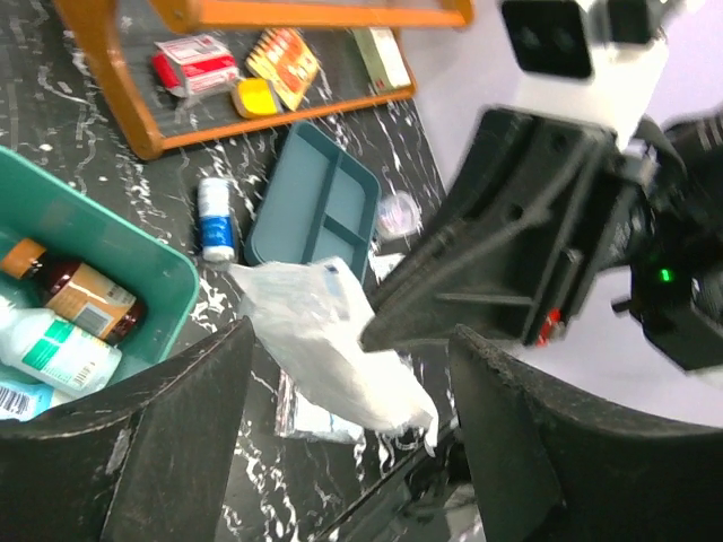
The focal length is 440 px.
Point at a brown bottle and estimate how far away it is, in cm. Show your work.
Pixel: (84, 296)
Edges: (56, 313), (88, 265)
Size in pixels = sqrt((88 - 56)^2 + (313 - 265)^2) = 58 px
Actual size ≈ 4.2 cm
Distance from the camera = focal length * actual size / size in pixels = 440 * 4.2 / 58 = 31.9 cm
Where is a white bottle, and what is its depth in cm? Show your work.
Pixel: (41, 343)
Edges: (36, 377), (64, 320)
Size in pixels = sqrt((64 - 36)^2 + (377 - 320)^2) = 64 px
Actual size ≈ 4.3 cm
Distance from the camera = focal length * actual size / size in pixels = 440 * 4.3 / 64 = 29.6 cm
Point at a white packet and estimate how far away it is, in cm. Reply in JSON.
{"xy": [310, 311], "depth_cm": 17.6}
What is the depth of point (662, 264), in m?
0.256
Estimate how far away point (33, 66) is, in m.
0.384
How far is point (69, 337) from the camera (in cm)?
31.8
